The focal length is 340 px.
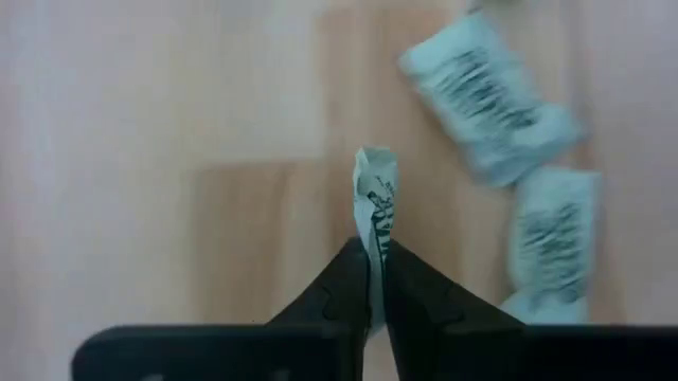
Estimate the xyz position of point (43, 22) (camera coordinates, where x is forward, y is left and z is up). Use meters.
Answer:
(0.103, 0.090, 0.052)

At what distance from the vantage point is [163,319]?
106 millimetres

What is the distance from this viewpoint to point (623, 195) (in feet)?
0.400

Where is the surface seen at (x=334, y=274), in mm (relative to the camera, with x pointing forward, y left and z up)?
(79, 2, -18)

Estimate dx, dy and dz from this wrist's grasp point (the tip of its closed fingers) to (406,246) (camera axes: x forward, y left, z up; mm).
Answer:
(4, -11, 2)

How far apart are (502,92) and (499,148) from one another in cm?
1.9

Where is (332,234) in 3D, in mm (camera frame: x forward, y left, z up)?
(111, 3, -13)

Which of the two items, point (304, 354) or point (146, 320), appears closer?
point (304, 354)

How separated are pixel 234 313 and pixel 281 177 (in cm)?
4.6

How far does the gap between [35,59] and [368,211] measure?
110mm

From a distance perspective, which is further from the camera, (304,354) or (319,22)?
(319,22)

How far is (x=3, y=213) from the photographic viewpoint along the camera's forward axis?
0.102 metres

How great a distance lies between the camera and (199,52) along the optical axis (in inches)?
4.22

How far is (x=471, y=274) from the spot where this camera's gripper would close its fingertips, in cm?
3.6

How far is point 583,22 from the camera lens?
0.120 meters

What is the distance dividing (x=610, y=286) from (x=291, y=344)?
0.441 ft

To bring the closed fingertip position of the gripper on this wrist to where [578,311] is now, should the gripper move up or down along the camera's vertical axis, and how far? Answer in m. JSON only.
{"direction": "down", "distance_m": 0.022}

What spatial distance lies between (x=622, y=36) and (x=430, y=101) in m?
0.077

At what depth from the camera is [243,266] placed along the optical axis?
0.109 metres

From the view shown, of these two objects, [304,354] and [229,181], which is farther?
[229,181]

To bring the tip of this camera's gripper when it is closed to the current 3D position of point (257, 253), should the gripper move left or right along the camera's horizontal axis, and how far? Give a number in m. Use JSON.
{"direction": "left", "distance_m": 0.037}

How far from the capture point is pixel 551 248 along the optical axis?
115mm

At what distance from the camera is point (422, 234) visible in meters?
0.114

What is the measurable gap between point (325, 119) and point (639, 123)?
113 millimetres

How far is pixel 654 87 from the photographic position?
123 mm
